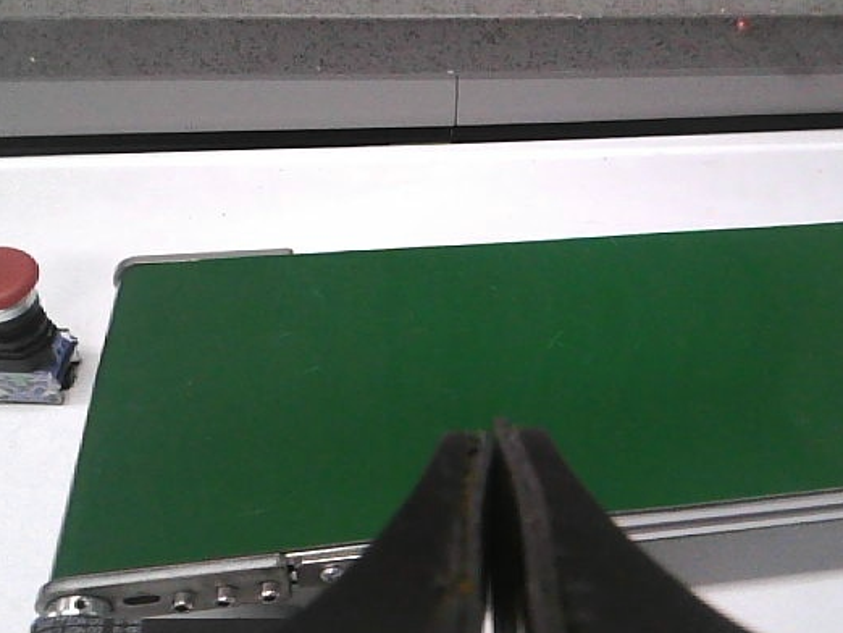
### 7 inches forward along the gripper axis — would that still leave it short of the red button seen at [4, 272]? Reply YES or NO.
YES

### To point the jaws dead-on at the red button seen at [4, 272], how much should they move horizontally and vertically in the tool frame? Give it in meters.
left by 0.209 / down by 0.039

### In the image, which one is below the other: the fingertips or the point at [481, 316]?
the fingertips

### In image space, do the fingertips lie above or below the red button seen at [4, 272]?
below

